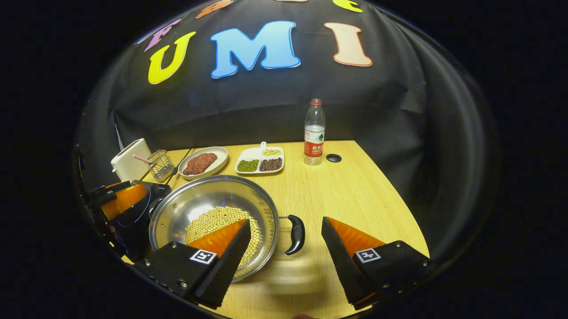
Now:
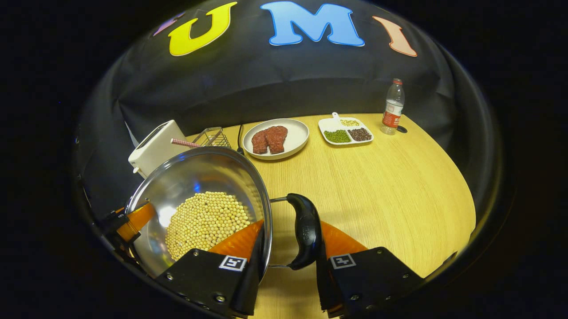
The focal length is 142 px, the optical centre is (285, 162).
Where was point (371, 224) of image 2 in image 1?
hidden
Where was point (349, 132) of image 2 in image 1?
[263, 162]
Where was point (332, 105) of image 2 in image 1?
[264, 134]
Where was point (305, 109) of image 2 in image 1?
[240, 138]
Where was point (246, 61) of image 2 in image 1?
[194, 94]
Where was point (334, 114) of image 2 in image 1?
[263, 143]
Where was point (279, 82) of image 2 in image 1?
[217, 114]
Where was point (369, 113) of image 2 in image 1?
hidden
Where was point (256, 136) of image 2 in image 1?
[192, 160]
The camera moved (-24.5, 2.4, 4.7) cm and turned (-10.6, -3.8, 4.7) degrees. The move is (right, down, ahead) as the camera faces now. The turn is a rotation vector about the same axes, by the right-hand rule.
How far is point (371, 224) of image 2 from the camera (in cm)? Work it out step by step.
Match in image 1: hidden, so can't triangulate
Estimated depth: about 20.6 cm
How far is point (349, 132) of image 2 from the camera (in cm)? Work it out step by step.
Match in image 1: (263, 162)
Lens distortion: too large to triangulate
Estimated depth: about 40.1 cm
